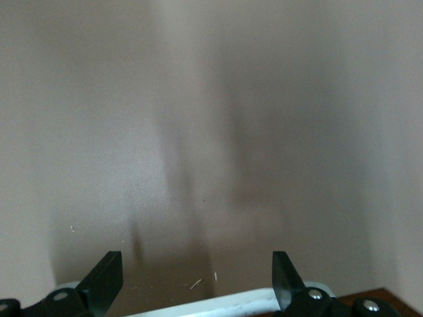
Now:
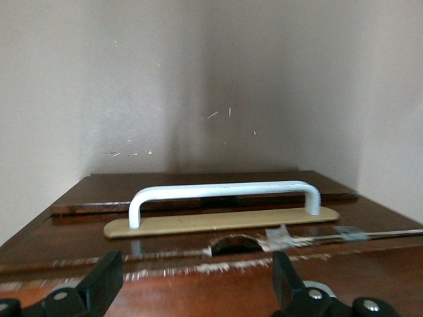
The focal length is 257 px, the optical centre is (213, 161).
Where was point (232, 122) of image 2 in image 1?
[224, 287]
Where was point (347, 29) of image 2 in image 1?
[348, 148]
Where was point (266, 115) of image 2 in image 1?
[265, 270]
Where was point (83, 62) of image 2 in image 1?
[40, 255]
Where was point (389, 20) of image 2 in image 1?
[399, 126]
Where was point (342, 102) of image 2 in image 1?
[362, 233]
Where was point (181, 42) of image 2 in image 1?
[146, 210]
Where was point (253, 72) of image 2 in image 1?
[238, 225]
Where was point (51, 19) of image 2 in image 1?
[2, 219]
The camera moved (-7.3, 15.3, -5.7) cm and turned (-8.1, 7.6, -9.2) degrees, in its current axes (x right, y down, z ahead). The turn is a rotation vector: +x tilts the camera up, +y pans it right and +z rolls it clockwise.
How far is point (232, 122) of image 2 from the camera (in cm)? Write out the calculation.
In image 1: (224, 287)
Lens distortion: small
Corrected for the turn = (224, 287) rotated by (8.1, -7.6, 9.2) degrees = (174, 243)
Shift in y = 243 - 122 = 121 px
Pixels from centre = 243 - 161 = 82 px
Depth = (focal length * move down - pixels from centre * move ahead) / shift = (257 * 15.3 - 82 * (-5.7)) / 121 = (3932.1 - (-467.4)) / 121 = 4399.5 / 121 = 36.4 cm
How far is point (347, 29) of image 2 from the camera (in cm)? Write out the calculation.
In image 1: (348, 148)
Lens distortion: small
Corrected for the turn = (348, 148) rotated by (8.1, -7.6, 9.2) degrees = (312, 131)
Shift in y = 131 - 29 = 102 px
Pixels from centre = 131 - 161 = -30 px
Depth = (focal length * move down - pixels from centre * move ahead) / shift = (257 * 15.3 - (-30) * (-5.7)) / 102 = (3932.1 - 171) / 102 = 3761.1 / 102 = 36.9 cm
